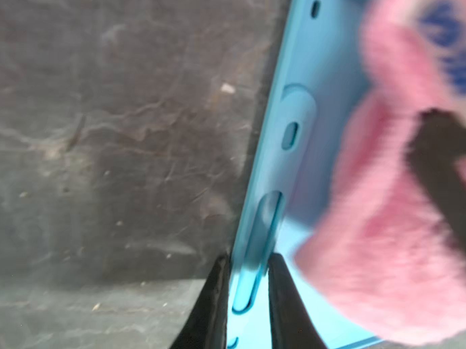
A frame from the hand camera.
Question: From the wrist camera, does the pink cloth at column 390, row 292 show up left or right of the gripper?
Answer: right

